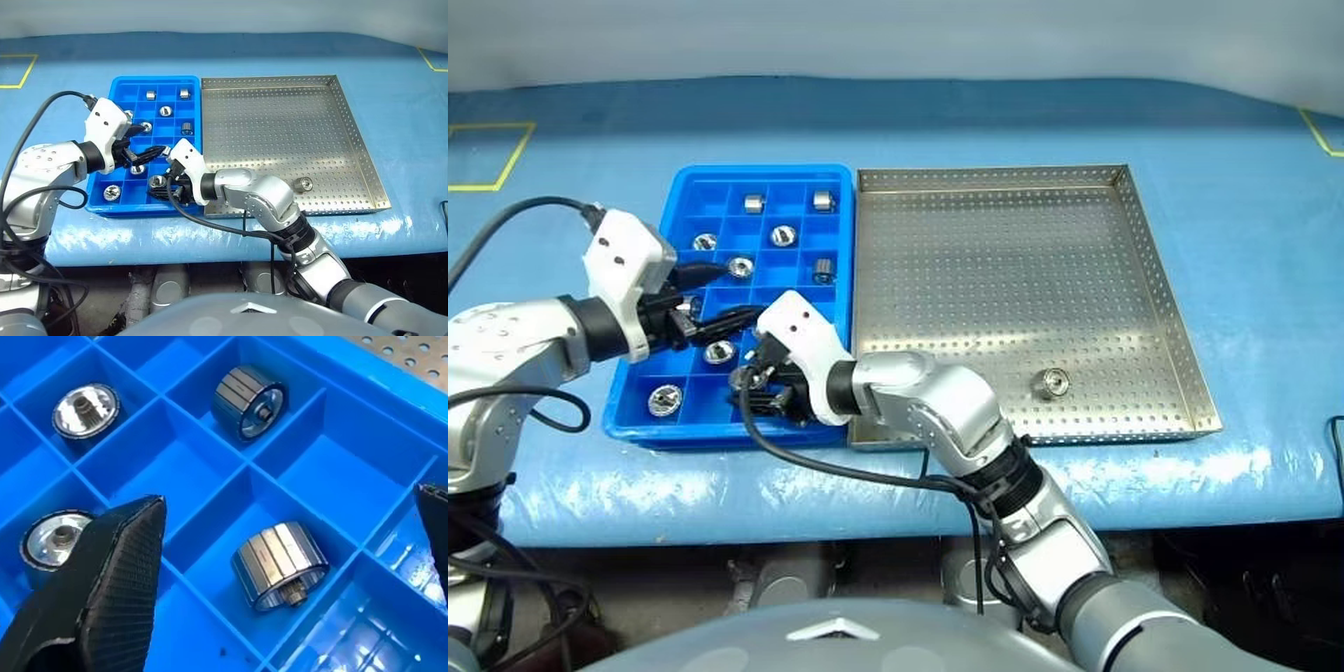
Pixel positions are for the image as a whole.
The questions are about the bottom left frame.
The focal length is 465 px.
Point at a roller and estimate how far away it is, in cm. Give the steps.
Pixel: (278, 564)
Edge pixels: (243, 586), (319, 548)
Span in pixels = √((319 - 243)² + (586 - 548)²) = 85 px
Real span ≈ 3.2 cm
Depth = focal length × real span / span in pixels = 465 × 3.2 / 85 = 17.5 cm
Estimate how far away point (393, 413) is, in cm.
18.6
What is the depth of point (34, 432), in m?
0.21
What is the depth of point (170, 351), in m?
0.28
